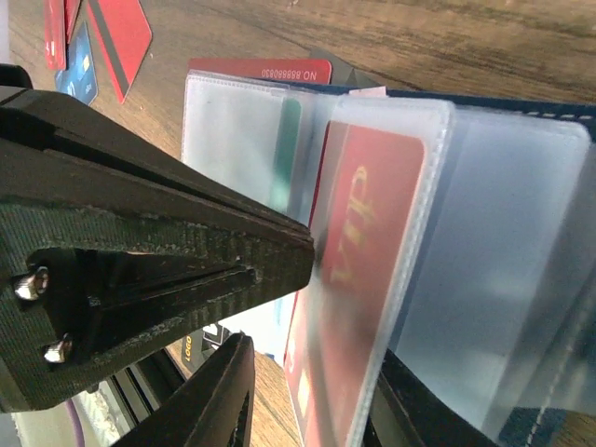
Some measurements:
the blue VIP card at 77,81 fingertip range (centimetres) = 28.2
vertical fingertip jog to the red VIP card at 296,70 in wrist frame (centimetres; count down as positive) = -6.6
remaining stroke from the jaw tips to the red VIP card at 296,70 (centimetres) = 6.3
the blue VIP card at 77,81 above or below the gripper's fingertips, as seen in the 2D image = above
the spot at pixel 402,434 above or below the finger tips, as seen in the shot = below
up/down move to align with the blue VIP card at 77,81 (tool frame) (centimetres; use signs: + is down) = -5.4
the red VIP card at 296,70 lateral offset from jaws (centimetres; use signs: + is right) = -0.2
